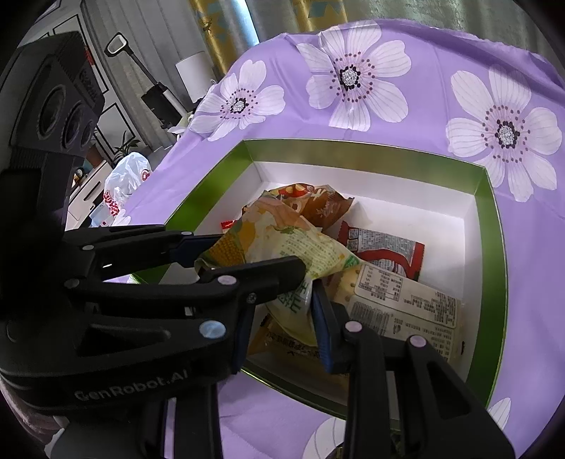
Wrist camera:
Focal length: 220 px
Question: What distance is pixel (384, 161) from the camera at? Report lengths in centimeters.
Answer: 18.4 cm

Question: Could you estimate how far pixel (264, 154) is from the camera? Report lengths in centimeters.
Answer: 25.7 cm

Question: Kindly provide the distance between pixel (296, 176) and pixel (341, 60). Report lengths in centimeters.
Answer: 27.2 cm

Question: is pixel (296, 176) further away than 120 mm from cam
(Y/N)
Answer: Y

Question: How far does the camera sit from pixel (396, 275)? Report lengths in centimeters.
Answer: 13.2 cm

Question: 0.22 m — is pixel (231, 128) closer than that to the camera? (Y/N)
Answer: N

